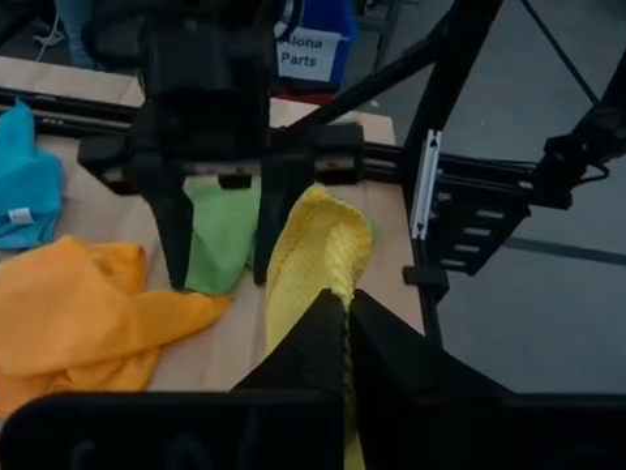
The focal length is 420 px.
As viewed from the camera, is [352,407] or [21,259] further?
[21,259]

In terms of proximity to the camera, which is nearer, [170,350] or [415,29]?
[170,350]

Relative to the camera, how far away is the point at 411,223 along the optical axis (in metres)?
0.613

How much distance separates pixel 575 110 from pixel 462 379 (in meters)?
3.282

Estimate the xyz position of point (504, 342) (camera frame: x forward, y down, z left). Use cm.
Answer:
(149.3, 38.1, -67.5)

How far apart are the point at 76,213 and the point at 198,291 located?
202 mm

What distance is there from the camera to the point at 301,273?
12.3 centimetres

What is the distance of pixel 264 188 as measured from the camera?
0.844 feet

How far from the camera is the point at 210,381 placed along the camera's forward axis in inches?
16.56

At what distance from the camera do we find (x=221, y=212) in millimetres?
524

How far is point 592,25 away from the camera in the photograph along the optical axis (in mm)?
3804

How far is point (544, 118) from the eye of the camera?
2.624 m

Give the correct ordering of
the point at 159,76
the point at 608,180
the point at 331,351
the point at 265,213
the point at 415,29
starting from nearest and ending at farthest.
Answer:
the point at 331,351
the point at 159,76
the point at 265,213
the point at 608,180
the point at 415,29

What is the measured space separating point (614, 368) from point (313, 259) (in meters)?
1.803

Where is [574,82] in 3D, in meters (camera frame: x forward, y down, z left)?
(3.015, -1.081, -1.860)

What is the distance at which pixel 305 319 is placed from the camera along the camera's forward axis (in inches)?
3.33

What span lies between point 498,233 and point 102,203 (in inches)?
24.55

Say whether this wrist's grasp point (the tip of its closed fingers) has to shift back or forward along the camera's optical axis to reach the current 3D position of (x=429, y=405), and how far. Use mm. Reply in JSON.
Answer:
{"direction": "back", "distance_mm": 57}

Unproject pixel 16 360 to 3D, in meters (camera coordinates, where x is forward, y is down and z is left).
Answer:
(0.371, 0.113, 0.267)

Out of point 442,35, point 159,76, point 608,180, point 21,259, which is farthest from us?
point 608,180

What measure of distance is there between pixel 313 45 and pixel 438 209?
1.295 metres

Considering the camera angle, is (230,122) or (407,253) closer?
(230,122)

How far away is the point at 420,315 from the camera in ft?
1.698

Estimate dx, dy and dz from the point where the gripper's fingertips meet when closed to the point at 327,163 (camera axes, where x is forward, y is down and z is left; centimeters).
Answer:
(17.1, -6.7, -0.1)

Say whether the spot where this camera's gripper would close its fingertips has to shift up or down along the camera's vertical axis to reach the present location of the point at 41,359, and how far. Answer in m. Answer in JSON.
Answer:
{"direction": "down", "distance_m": 0.093}

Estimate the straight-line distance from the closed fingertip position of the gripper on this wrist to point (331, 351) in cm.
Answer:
4.0

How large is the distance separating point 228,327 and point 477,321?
1294 millimetres
